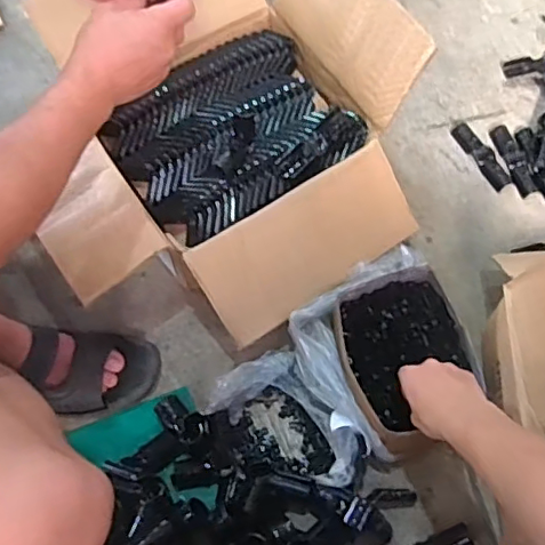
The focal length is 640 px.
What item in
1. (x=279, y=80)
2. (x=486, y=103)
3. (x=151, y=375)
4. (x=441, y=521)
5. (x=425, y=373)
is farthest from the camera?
(x=486, y=103)

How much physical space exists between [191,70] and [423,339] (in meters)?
0.51

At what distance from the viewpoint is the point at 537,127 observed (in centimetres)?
99.9

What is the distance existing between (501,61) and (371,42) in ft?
1.14

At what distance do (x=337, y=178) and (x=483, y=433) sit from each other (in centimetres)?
38.5

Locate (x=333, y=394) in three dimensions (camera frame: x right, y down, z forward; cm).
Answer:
(7.5, 15.1, 76.5)

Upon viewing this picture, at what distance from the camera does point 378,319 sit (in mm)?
816

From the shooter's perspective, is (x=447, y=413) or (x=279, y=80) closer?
(x=447, y=413)

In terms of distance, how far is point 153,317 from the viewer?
889 millimetres

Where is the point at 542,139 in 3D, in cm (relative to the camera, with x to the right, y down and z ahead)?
(41.6, -20.0, 98.3)

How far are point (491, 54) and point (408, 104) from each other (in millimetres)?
184

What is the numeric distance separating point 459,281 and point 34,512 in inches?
25.59

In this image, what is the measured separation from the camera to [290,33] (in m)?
0.95

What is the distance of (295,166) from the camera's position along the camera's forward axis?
866mm

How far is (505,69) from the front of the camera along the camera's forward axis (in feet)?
3.53

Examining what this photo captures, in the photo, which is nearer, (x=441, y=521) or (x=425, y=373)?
(x=425, y=373)

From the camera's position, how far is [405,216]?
2.830ft

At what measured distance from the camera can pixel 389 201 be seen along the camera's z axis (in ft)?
2.79

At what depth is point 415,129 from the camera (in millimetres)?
1018

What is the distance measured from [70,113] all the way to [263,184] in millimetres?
317

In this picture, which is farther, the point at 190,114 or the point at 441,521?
the point at 190,114

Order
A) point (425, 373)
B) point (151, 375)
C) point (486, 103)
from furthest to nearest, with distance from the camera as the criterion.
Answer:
1. point (486, 103)
2. point (151, 375)
3. point (425, 373)

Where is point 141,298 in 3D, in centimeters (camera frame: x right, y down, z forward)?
(-17.9, 4.0, 89.4)
